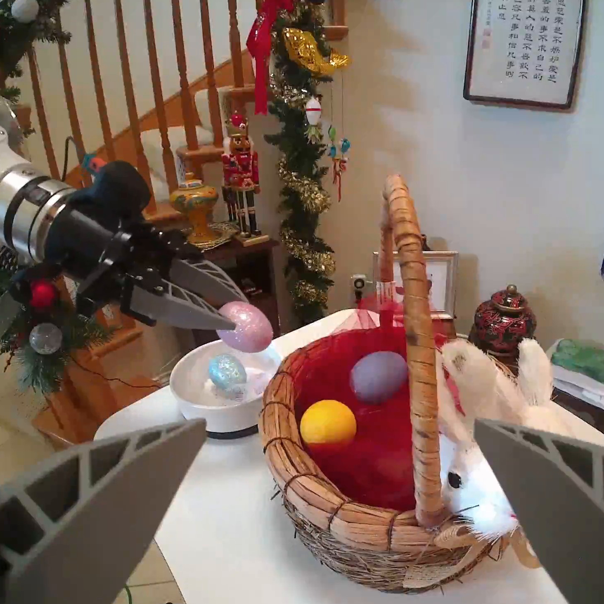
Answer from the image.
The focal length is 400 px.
The breadth of the egg at (327, 423) is about 4.1 cm.
The white bowl appears at a camera distance of 42.6 cm.
